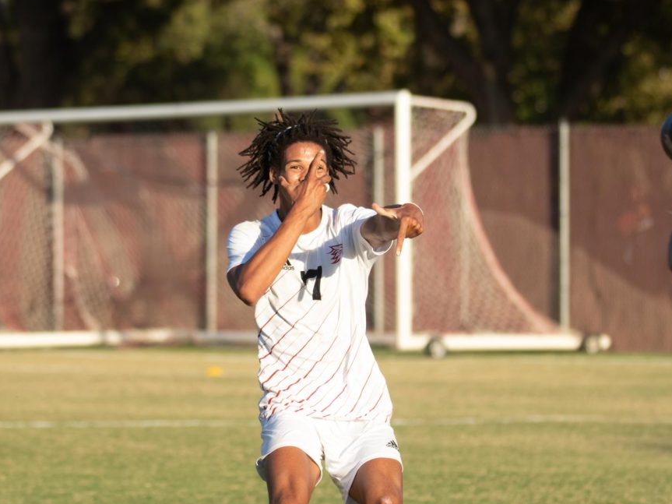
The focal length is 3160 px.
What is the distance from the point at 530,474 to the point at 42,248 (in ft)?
89.6

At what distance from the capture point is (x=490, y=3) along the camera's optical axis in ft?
166

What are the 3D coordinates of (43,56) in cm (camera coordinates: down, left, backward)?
(-336, 503, -5425)

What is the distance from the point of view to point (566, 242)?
137ft

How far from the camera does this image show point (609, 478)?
1964cm

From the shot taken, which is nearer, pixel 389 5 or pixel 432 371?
pixel 432 371

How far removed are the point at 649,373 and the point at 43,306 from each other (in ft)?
46.8

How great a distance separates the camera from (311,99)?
38.7 meters

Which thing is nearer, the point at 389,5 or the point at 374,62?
the point at 389,5

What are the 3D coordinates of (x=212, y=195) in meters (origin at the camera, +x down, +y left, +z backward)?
(-0.82, 1.78, -45.78)

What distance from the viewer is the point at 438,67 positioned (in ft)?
229

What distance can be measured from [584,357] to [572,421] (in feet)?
44.4

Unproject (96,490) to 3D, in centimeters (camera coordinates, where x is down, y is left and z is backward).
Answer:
(141, 142, -1875)

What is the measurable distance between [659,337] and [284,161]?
29.9 m

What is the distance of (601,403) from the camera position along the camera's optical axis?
28624 mm

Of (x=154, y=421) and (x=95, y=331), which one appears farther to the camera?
(x=95, y=331)

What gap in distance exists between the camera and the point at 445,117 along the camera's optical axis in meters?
42.0

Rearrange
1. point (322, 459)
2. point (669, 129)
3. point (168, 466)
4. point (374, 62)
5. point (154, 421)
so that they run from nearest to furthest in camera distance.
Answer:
1. point (669, 129)
2. point (322, 459)
3. point (168, 466)
4. point (154, 421)
5. point (374, 62)

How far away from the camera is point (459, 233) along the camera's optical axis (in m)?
41.5

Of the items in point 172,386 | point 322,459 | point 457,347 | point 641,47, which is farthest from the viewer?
point 641,47

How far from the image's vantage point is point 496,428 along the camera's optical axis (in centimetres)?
2486

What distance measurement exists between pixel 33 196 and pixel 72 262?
1.13 metres

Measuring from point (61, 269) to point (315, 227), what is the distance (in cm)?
3509
